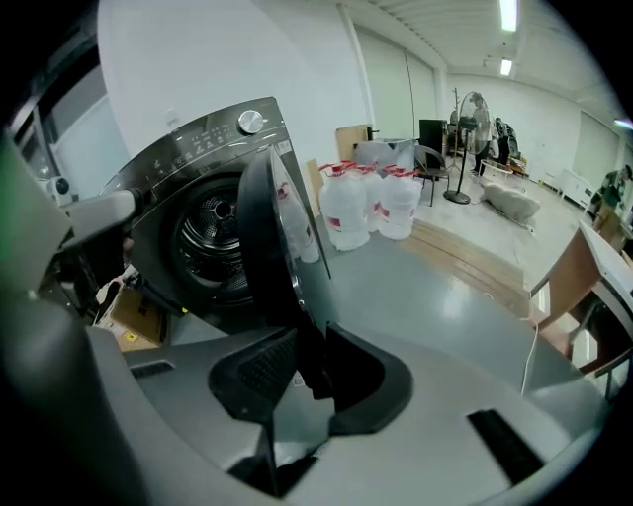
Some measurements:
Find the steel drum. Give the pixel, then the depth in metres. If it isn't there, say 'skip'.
<213, 238>, 0.419 metres

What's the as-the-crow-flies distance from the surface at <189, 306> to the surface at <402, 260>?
Approximately 1.105 metres.

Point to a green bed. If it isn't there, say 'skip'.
skip

